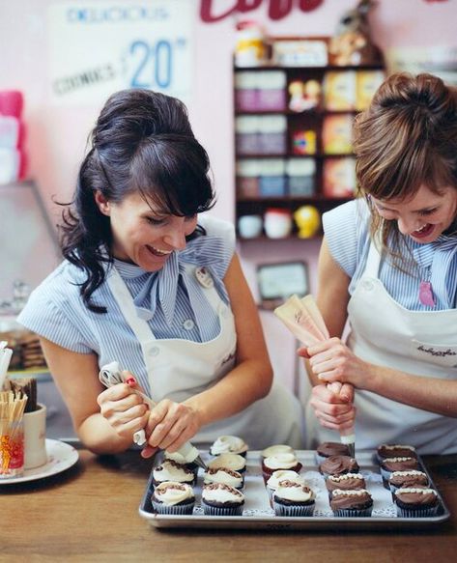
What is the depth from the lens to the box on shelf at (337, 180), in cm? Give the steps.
Edge pixels: (340, 157), (340, 198)
True size across the line of sight ≈ 25.1 cm
Apparent size = 198 - 157 = 41 px
Focal length ≈ 790 px
Depth = focal length · true size / apparent size = 790 · 25.1 / 41 = 483.6 cm
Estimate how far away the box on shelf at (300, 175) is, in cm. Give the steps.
Edge pixels: (300, 157), (300, 197)
True size across the line of sight ≈ 24.4 cm
Apparent size = 197 - 157 = 40 px
Depth = focal length · true size / apparent size = 790 · 24.4 / 40 = 481.9 cm
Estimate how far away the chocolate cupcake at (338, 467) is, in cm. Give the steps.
Edge pixels: (318, 467), (357, 464)
True size across the line of sight ≈ 8.9 cm
Apparent size = √((357 - 318)² + (467 - 464)²) = 39 px
Depth = focal length · true size / apparent size = 790 · 8.9 / 39 = 180.3 cm
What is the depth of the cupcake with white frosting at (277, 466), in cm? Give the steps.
Edge pixels: (262, 475), (301, 463)
True size across the line of sight ≈ 9.3 cm
Apparent size = √((301 - 262)² + (475 - 463)²) = 41 px
Depth = focal length · true size / apparent size = 790 · 9.3 / 41 = 179.2 cm
